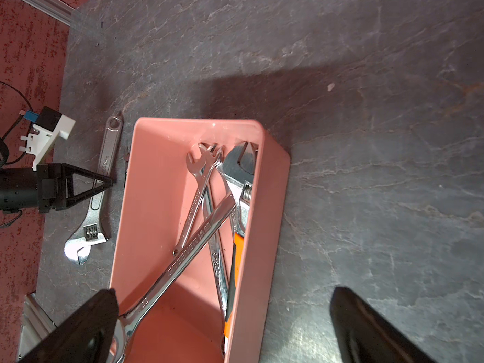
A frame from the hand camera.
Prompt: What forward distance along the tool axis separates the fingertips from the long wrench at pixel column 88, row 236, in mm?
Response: 271 millimeters forward.

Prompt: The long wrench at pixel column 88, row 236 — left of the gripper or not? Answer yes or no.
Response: yes

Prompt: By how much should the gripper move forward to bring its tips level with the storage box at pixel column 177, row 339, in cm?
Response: 9.5 centimeters forward.

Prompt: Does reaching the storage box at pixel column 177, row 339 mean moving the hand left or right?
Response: Left, that's it.

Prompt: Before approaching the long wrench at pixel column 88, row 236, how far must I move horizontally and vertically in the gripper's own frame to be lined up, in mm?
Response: Shift 249 millimeters left and 205 millimeters down.

